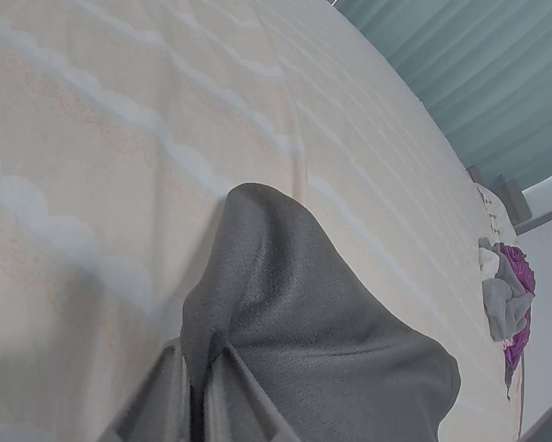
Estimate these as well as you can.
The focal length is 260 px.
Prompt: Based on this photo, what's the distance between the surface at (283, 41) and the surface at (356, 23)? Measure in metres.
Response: 1.241 metres

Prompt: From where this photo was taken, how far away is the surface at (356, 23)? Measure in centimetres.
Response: 117.8 centimetres

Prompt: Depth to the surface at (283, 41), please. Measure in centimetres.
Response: 31.3 centimetres

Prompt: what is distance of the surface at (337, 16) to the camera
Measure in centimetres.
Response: 81.3 centimetres

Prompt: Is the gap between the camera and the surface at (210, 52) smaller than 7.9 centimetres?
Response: Nope

